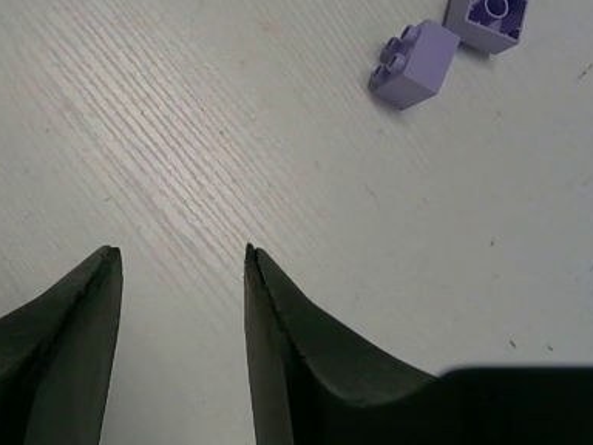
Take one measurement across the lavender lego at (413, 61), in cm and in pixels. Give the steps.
Real size ≈ 4.2 cm
Endpoints: (396, 105), (431, 21)
Size in pixels = √((431 - 396)² + (105 - 21)²) = 91 px
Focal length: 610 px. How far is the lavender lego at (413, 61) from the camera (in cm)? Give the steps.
Depth = focal length × real size / size in pixels = 610 × 4.2 / 91 = 28.2 cm
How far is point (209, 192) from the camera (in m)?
0.28
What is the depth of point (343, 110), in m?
0.30
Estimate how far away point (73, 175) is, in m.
0.27
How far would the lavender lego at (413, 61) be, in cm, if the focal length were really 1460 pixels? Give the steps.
Depth = focal length × real size / size in pixels = 1460 × 4.2 / 91 = 67.4 cm
